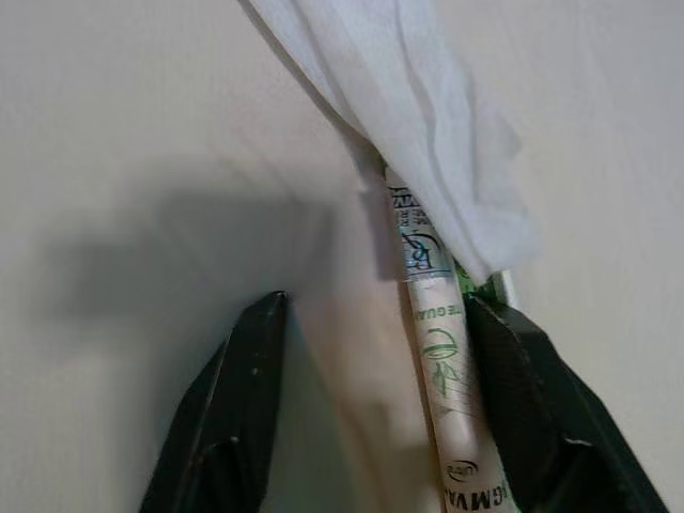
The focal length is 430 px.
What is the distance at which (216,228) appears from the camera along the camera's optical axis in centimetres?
9.8

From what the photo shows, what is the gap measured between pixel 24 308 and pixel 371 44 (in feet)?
0.309

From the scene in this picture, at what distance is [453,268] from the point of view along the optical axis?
0.339ft

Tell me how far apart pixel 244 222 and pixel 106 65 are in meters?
0.046

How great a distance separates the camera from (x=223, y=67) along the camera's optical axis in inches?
4.08

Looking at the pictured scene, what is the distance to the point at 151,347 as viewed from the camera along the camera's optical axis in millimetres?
86

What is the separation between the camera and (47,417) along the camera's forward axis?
82 mm

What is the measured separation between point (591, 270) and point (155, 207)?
120 mm

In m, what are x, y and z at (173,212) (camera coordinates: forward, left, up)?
(0.096, 0.038, 0.008)

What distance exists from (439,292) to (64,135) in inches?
3.50

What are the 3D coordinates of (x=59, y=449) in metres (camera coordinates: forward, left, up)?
(0.081, 0.054, -0.038)

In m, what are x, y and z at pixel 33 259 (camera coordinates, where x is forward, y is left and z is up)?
(0.086, 0.062, -0.002)

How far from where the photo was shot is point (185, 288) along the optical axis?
94 mm

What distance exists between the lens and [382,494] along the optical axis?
9.2 centimetres

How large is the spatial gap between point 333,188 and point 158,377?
0.058 metres

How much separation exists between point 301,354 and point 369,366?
0.052 feet

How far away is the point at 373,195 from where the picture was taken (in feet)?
0.363

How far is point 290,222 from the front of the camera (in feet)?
0.339
